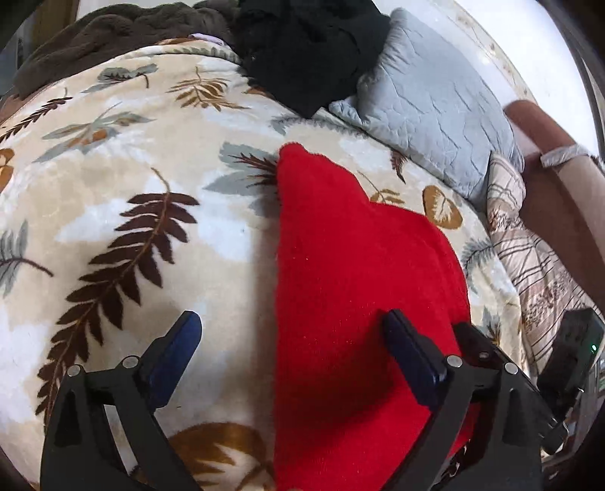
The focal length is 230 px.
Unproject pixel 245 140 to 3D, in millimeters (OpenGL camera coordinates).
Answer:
(-54, 126, -249)

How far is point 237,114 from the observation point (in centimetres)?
27.8

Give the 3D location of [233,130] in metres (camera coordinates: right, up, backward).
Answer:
(-0.071, 0.141, -0.251)

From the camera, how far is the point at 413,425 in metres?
0.082

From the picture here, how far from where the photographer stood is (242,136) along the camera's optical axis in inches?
9.88

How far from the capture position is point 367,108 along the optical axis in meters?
0.366

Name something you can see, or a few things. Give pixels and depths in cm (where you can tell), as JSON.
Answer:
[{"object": "grey quilted pillow", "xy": [434, 105], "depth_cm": 35.2}, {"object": "brown blanket", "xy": [113, 34]}, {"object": "striped pillow", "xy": [529, 257]}, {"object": "black garment", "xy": [310, 49], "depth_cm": 28.8}, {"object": "red fleece garment", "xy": [351, 272], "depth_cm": 12.5}, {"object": "leaf-patterned blanket", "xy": [132, 170], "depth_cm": 16.1}]

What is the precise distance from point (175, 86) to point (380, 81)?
0.362 meters

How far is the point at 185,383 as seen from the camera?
0.104 m

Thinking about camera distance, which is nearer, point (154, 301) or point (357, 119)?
point (154, 301)

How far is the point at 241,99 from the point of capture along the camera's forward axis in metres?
0.312

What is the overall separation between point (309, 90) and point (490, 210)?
0.504 meters

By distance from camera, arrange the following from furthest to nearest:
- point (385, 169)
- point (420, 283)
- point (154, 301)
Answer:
1. point (385, 169)
2. point (420, 283)
3. point (154, 301)

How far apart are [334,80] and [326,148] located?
140 mm

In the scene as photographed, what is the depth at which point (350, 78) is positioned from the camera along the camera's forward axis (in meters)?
0.332

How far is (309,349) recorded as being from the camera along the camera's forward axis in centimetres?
10.5

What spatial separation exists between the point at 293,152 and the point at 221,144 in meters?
0.085

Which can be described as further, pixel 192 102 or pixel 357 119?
pixel 357 119
